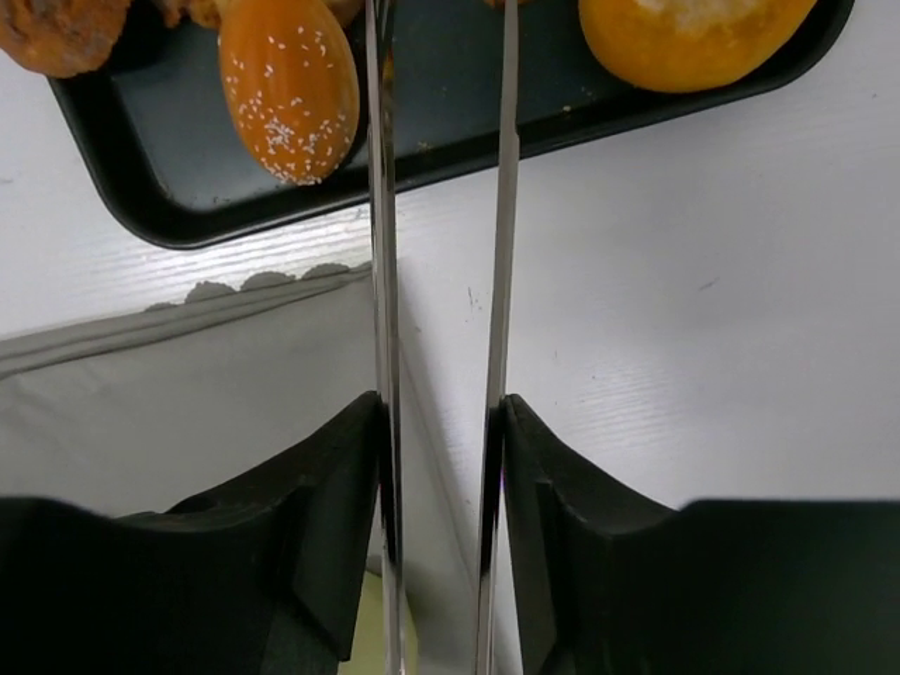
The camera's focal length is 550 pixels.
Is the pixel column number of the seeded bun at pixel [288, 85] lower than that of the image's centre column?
Yes.
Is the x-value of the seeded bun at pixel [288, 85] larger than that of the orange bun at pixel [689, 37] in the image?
No.
